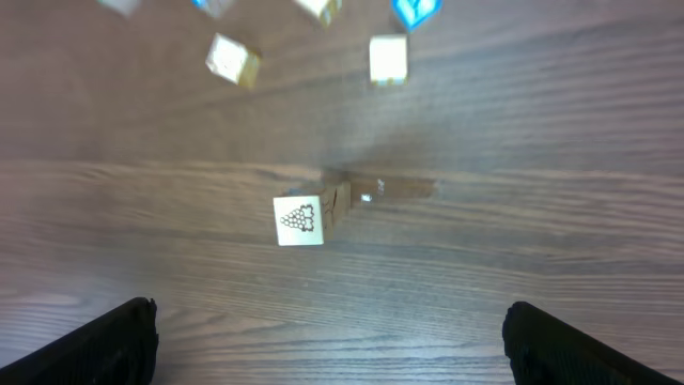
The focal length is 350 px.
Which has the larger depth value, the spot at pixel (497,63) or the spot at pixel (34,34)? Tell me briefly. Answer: the spot at pixel (34,34)
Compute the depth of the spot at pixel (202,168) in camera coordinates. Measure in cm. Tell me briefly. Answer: Roughly 35.5 centimetres.
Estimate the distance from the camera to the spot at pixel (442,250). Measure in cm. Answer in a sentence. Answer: It's 31.5 centimetres away.
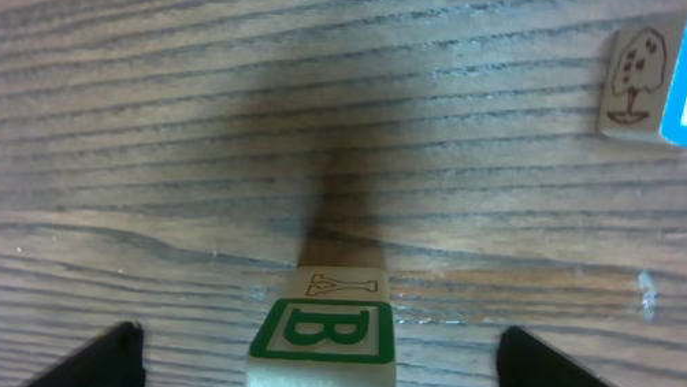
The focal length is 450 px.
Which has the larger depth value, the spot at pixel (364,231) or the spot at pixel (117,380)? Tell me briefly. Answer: the spot at pixel (364,231)
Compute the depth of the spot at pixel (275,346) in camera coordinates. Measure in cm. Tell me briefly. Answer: Roughly 9.0 centimetres.
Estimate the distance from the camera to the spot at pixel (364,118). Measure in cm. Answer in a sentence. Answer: It's 13.6 centimetres away.
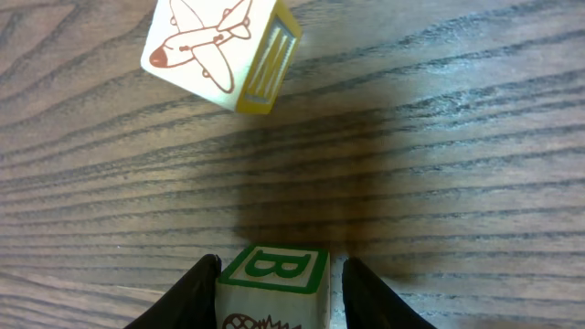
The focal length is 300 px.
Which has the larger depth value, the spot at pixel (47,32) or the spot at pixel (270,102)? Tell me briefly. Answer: the spot at pixel (47,32)
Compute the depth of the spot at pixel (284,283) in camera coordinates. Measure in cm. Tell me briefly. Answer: Roughly 8.0 centimetres.
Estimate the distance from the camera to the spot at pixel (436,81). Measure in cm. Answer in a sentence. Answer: It's 8.9 centimetres away.
